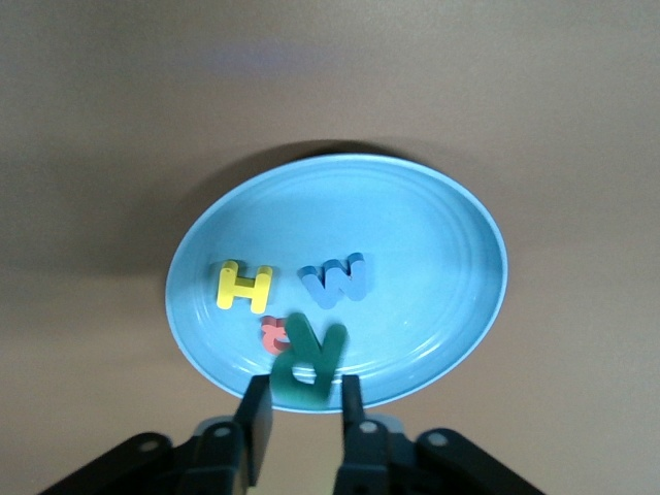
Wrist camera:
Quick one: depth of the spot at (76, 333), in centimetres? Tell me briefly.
About 25.2cm.

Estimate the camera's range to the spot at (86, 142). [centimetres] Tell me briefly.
Approximately 18.6cm.

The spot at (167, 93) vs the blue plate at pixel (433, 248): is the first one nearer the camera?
yes

